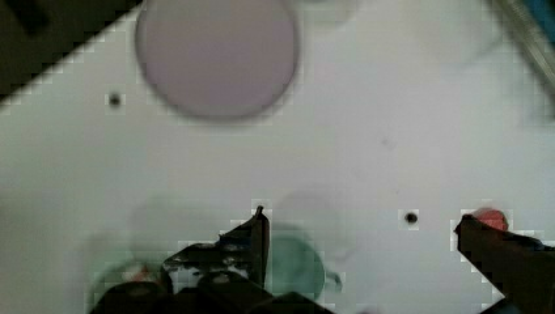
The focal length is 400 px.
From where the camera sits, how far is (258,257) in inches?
4.75

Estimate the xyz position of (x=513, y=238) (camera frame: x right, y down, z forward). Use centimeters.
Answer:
(7.7, 2.8, 13.5)

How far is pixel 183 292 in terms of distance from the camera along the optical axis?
10.5 cm

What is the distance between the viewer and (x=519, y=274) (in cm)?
12.9

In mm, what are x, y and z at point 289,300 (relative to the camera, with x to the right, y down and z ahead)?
(2, 31, 86)

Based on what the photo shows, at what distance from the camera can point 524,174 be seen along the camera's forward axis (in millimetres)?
595

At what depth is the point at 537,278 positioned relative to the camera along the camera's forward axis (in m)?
0.119

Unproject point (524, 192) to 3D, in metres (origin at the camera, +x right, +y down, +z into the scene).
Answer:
(0.355, 0.058, 0.595)

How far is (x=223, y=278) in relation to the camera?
102 mm

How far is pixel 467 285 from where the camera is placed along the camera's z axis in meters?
0.592

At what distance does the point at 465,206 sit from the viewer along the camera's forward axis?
595 millimetres

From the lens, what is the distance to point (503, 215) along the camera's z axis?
1.947 feet

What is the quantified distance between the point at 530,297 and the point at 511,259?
14 millimetres
